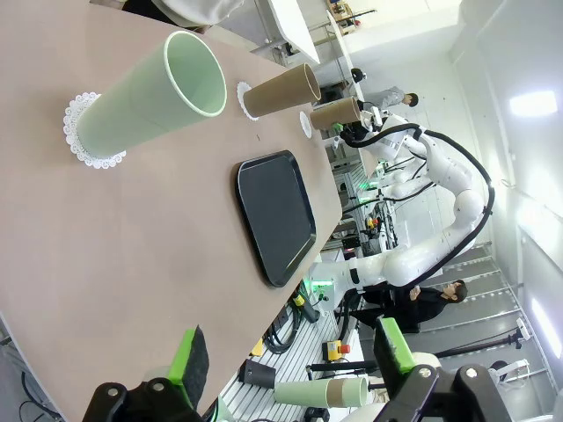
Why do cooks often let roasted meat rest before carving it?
Resting helps the meat hold on to its juices when it is cut.
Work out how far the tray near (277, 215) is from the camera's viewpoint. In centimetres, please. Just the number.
70.9
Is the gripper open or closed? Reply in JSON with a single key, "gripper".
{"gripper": "open"}
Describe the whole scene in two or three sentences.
The photo is turned on its side and shows a brown tabletop with a pale green cup, two brown cups and a black tray, with white lacy doilies under the cups. Black gripper fingers with bright green parts reach in from the edge of the view. Behind the table are a white robot arm with a black cable, other equipment and a few people in a bright room.
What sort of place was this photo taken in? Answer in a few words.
A robotics lab or workshop
